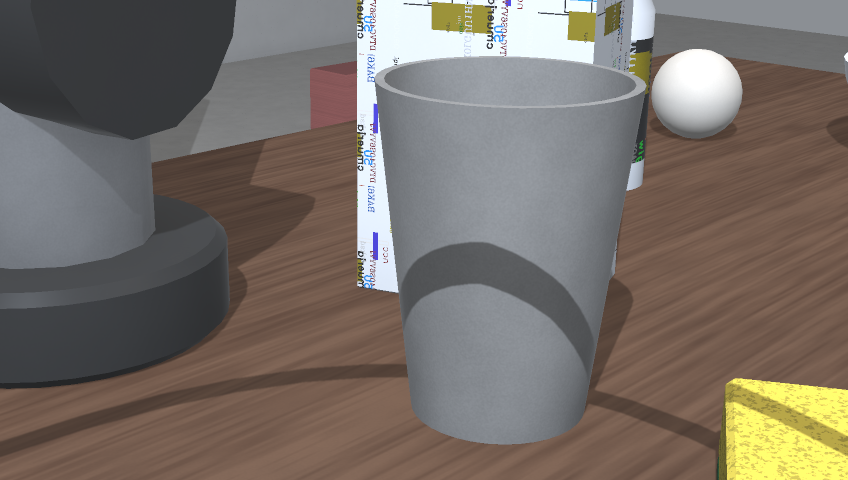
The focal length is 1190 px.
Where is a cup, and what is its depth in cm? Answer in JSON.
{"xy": [504, 233], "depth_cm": 34.6}
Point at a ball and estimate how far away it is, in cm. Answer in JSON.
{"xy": [696, 93], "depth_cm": 73.7}
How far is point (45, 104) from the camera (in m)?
0.39
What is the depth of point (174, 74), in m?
0.42
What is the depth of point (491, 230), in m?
0.35
